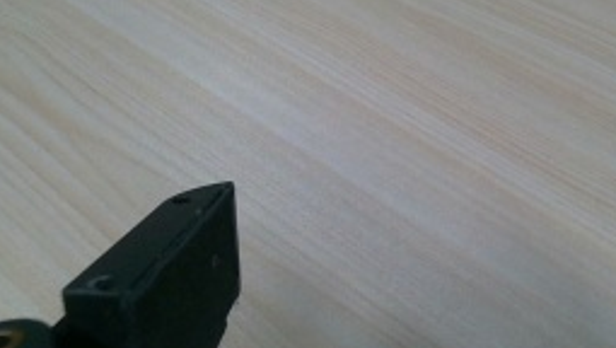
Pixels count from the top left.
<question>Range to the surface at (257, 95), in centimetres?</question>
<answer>Roughly 18.2cm.</answer>
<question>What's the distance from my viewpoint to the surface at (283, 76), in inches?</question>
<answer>Roughly 7.4in.</answer>
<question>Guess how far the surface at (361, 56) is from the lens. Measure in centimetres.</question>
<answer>Roughly 19.1cm.</answer>
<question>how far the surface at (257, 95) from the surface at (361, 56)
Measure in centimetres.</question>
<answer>Roughly 4.1cm.</answer>
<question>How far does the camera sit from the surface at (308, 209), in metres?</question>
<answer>Roughly 0.157m.</answer>
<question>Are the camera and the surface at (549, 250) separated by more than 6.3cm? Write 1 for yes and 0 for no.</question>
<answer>1</answer>
